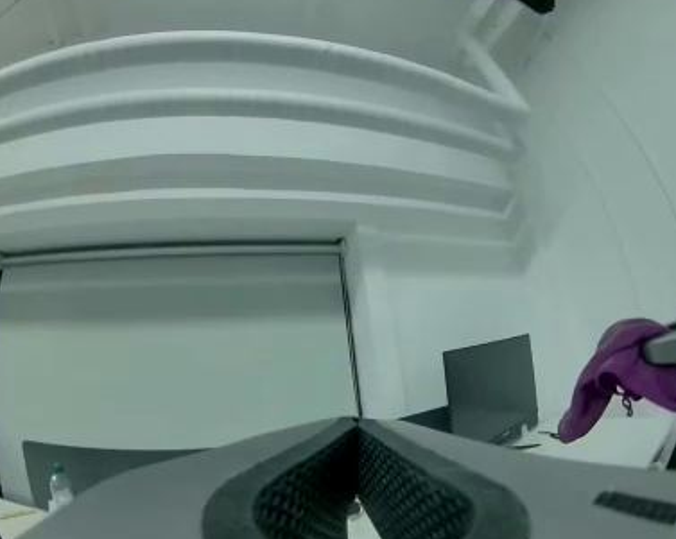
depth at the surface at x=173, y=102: 0.717 m
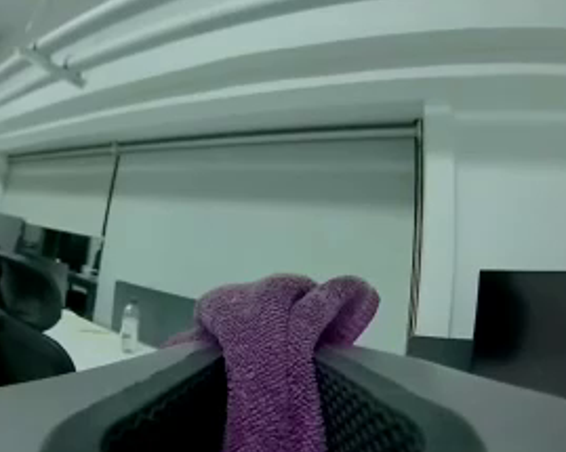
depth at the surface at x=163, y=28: 1.056 m
